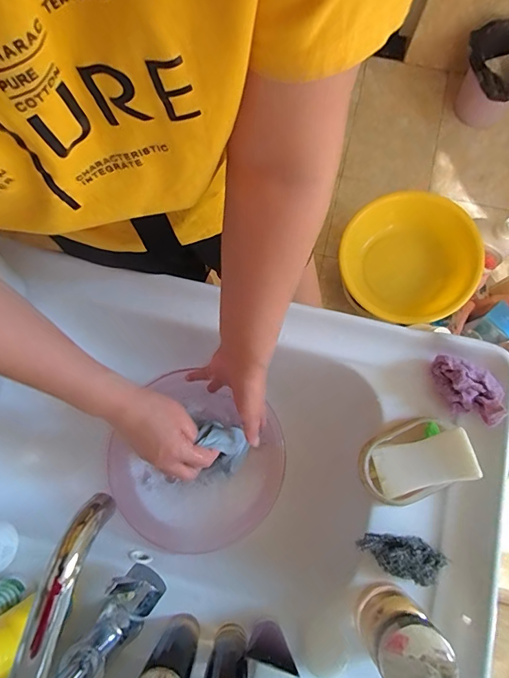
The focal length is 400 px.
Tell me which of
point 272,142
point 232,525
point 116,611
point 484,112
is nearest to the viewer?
point 272,142

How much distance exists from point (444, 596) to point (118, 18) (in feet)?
1.95

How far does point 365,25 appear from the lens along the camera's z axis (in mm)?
196

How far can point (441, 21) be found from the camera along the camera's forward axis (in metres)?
1.27

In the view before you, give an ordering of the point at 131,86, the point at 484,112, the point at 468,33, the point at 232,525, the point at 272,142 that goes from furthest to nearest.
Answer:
the point at 484,112 > the point at 468,33 > the point at 232,525 > the point at 272,142 > the point at 131,86

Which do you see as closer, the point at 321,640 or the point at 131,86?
the point at 131,86

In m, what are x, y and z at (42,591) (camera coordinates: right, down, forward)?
(-0.141, 0.168, 0.270)

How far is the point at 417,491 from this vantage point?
463 mm

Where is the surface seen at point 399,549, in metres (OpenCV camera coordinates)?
(0.165, 0.238, 0.457)

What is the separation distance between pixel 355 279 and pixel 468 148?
2.537 feet

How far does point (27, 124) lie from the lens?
0.20m

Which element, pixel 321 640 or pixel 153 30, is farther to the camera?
pixel 321 640

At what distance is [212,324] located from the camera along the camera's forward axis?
571 mm

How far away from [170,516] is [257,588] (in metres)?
0.16

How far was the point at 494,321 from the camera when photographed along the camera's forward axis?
1.03 m

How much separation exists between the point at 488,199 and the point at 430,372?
1.21m

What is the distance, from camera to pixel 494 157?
1418 mm

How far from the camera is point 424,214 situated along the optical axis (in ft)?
3.91

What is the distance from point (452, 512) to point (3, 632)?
486mm

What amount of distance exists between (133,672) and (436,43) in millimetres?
1764

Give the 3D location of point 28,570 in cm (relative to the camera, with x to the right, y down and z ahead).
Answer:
(-26.9, 27.5, 48.0)

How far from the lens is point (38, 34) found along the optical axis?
0.550 ft

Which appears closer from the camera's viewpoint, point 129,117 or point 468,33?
point 129,117
